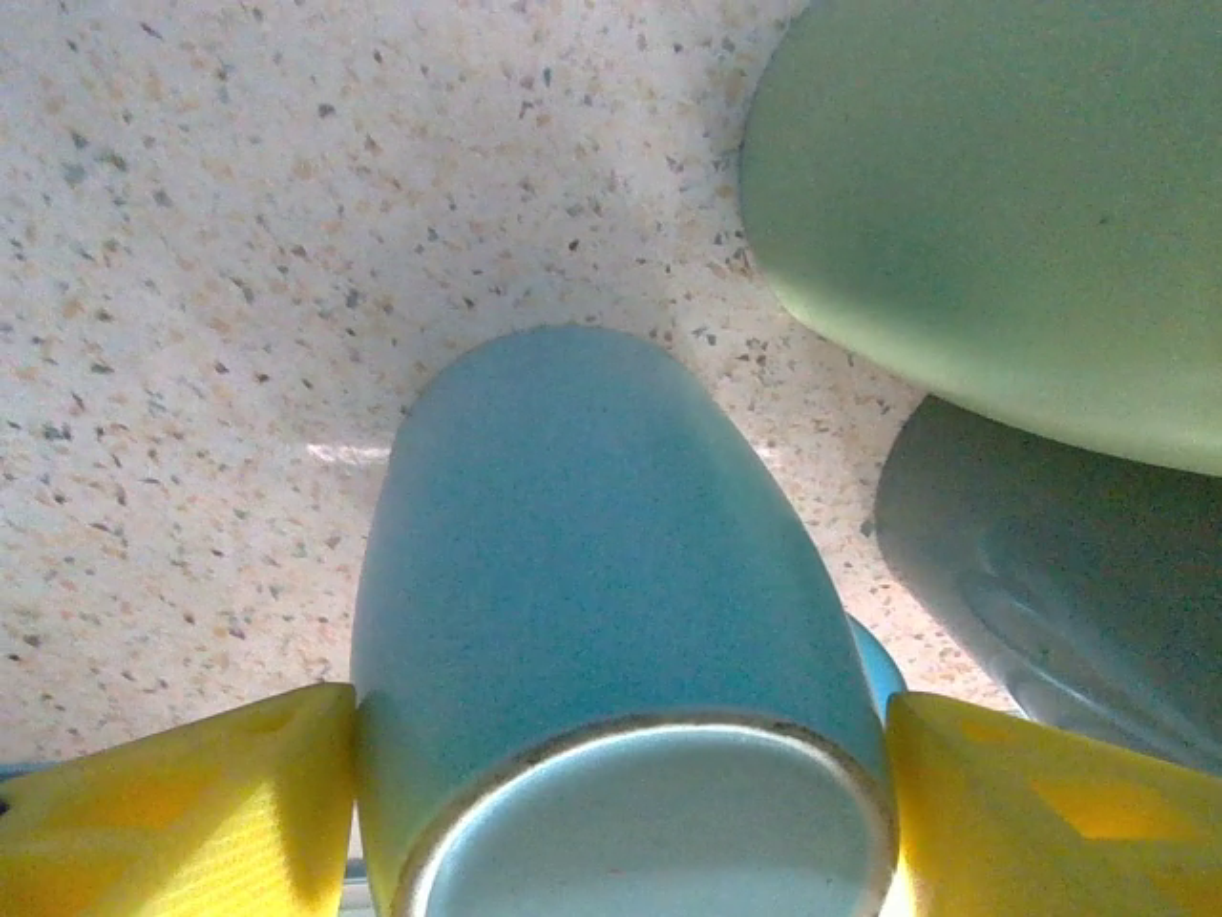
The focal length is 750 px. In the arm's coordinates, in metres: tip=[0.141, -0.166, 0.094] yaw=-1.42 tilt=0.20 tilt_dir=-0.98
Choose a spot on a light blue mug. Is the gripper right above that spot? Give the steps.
Light blue mug: pixel (590, 629)
Where the gripper would land: (621, 730)
Offset right in the picture ≈ -0.005 m
Offset up in the picture ≈ 0.020 m
Picture right, in the arm's axes = (cos(yaw), sin(yaw)) = (cos(-1.42), sin(-1.42)) = (0.150, -0.989)
Picture up, in the arm's axes = (-sin(yaw), cos(yaw)) = (0.989, 0.150)
Move = offset right · picture right + offset up · picture up = -0.005 · (0.150, -0.989) + 0.020 · (0.989, 0.150) = (0.019, 0.008) m
Goal = tip + move = (0.141, -0.166) + (0.019, 0.008) = (0.160, -0.158) m
Length of the move = √(0.019² + 0.008²) = 0.021 m
Lined up (within 0.02 m)? 0.021 ≥ 0.02, so no
